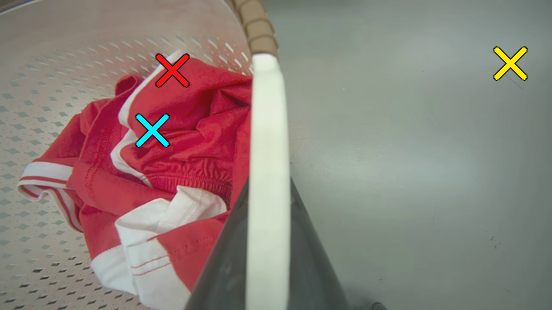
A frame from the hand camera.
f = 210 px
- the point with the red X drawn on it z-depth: 15 centimeters.
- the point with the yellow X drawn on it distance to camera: 25 centimeters.
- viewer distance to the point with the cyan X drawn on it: 16 centimeters.
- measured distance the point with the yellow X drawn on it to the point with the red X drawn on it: 39 centimeters.
